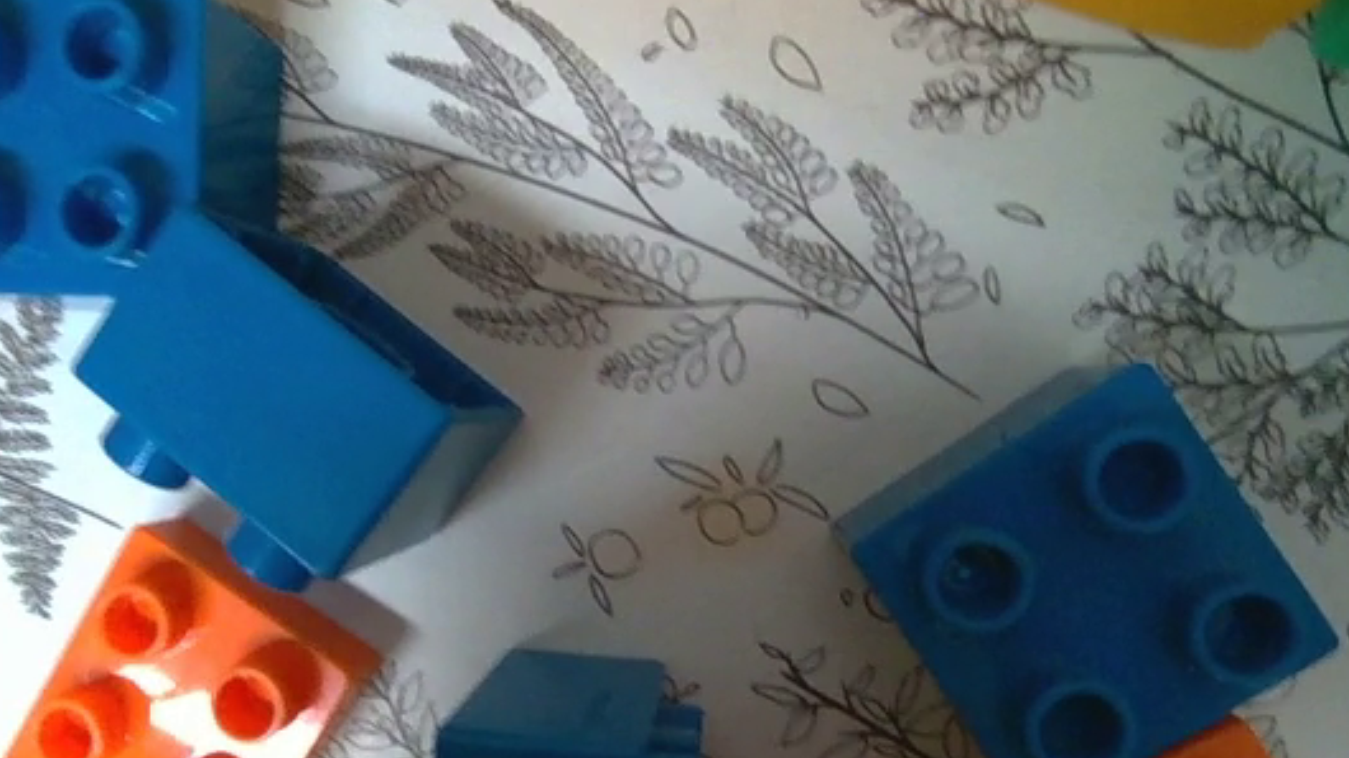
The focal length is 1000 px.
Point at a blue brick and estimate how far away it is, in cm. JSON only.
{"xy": [1077, 573], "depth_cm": 8.9}
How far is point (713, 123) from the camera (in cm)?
11.0
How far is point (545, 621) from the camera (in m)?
0.117
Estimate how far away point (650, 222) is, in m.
0.112
